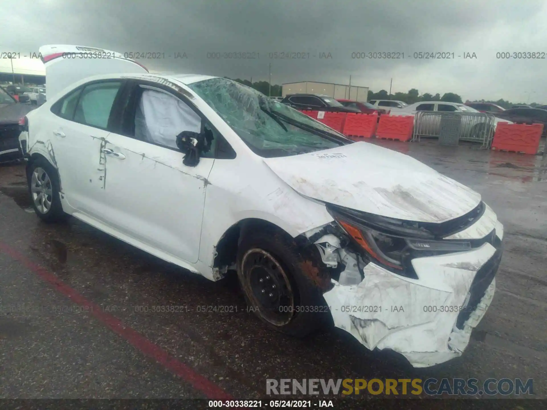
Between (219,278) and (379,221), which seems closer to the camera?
(379,221)

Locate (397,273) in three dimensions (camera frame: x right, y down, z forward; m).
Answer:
(0.68, 0.38, 2.18)

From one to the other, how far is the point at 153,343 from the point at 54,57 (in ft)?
14.5

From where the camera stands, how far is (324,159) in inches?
115

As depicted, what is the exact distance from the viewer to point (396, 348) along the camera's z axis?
7.11 feet

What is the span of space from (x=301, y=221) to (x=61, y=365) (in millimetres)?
1705

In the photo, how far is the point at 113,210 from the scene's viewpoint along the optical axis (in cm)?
356

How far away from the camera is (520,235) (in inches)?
201

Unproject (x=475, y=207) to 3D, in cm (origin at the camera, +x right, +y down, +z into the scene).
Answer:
(140, 2, 276)

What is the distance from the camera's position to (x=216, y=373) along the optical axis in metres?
2.43

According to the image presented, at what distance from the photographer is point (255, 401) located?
2252 millimetres

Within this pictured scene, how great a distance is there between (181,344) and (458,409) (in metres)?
1.75

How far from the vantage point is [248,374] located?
8.02 feet

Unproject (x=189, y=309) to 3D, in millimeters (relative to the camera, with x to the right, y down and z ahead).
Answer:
(-659, 821, 3131)

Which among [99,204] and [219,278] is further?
[99,204]

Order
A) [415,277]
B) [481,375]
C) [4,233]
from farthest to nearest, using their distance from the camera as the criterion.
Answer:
[4,233]
[481,375]
[415,277]

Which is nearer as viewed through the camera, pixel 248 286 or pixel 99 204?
pixel 248 286

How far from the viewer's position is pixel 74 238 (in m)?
4.35

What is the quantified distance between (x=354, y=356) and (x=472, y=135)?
1451cm

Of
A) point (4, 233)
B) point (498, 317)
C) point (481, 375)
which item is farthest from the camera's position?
point (4, 233)

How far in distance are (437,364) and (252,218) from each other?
1391mm

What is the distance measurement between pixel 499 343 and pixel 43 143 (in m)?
4.64

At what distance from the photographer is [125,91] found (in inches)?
142
